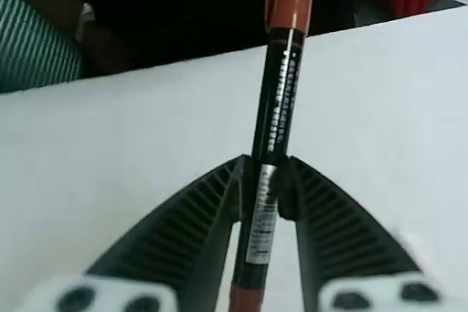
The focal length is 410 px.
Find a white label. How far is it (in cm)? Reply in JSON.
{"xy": [265, 206], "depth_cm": 13.7}
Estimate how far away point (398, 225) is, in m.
0.351
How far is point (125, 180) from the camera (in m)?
0.404
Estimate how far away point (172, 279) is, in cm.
8.4
